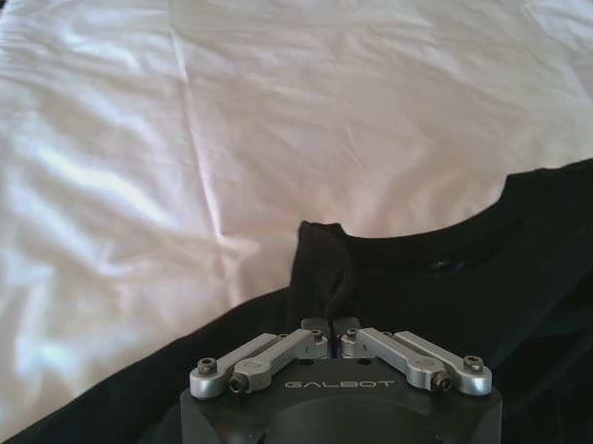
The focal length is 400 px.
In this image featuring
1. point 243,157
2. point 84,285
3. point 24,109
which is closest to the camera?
point 84,285

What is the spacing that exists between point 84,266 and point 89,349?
3.33 inches

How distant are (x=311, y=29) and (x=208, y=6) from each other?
0.197 metres

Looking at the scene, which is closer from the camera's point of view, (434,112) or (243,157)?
(243,157)

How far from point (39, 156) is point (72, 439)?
331mm

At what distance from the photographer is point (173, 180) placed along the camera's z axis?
41.5 centimetres

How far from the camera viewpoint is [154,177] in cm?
42.0

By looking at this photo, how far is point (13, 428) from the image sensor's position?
258mm

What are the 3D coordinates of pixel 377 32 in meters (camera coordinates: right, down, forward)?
(0.136, -0.318, 0.671)

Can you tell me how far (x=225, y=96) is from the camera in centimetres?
52.4

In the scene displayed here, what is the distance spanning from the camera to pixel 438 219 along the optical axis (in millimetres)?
395

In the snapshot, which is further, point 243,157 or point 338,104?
point 338,104

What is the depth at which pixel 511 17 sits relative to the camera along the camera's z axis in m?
0.736

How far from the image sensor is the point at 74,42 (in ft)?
2.133

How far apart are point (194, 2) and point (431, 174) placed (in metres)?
0.555

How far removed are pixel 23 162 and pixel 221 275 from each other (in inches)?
11.05

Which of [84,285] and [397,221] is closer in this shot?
[84,285]

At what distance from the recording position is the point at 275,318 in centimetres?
30.6

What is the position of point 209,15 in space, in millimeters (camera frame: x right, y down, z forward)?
(-149, -355, 694)

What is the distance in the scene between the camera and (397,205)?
409mm

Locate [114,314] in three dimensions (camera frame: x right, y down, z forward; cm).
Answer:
(-14.4, 7.3, 31.5)

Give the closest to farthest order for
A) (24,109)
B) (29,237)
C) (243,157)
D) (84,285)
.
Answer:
(84,285) < (29,237) < (243,157) < (24,109)

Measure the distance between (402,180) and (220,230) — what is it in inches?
8.04
